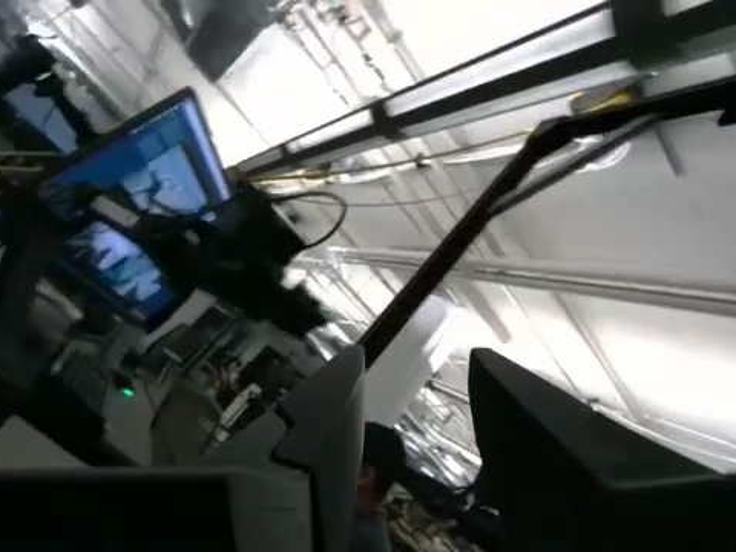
Is the point at <16, 356> farther from the camera than the point at <97, 204>, or is it the other way around?
the point at <97, 204>

Is the point at <247, 517> farther from the camera than the point at <60, 410>, or is it the other way around?
the point at <60, 410>

Is the point at <272, 206> farther from the camera than the point at <83, 216>, or is it the other way around?
the point at <83, 216>

